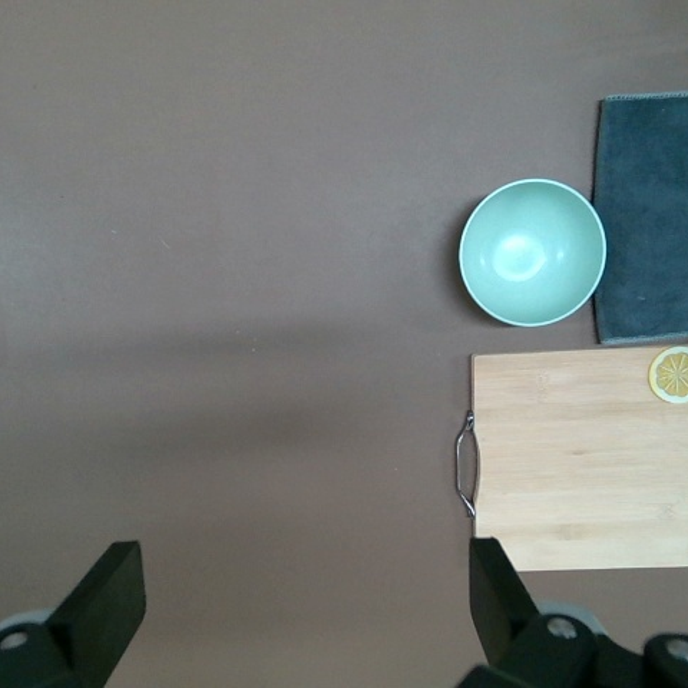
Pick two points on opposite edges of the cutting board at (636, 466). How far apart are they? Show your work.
Actual size ≈ 23.5 cm
Endpoints: (634, 349), (639, 567)
Size in the image = √((639 − 634)² + (567 − 349)²) = 218 px
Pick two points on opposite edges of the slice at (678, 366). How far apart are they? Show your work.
Actual size ≈ 5.7 cm
Endpoints: (678, 347), (678, 403)
Size in the image = 403 − 347 = 56 px
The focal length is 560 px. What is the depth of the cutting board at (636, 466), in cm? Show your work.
Distance from the camera = focal length × actual size ÷ size in the image = 560 × 23.5 ÷ 218 = 60.4 cm
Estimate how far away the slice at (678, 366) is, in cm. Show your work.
Distance from the camera = focal length × actual size ÷ size in the image = 560 × 5.7 ÷ 56 = 57.0 cm
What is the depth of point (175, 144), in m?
0.55
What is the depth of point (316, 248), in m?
0.56
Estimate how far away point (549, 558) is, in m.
0.59
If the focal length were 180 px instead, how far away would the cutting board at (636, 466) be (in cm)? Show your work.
Distance from the camera = focal length × actual size ÷ size in the image = 180 × 23.5 ÷ 218 = 19.4 cm
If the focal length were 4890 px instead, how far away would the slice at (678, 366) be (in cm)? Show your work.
Distance from the camera = focal length × actual size ÷ size in the image = 4890 × 5.7 ÷ 56 = 497.7 cm
